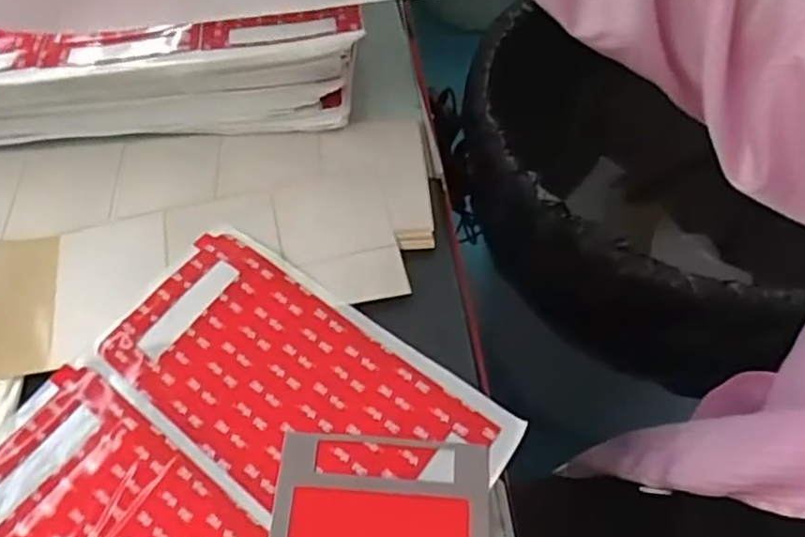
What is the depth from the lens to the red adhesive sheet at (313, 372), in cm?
35.1
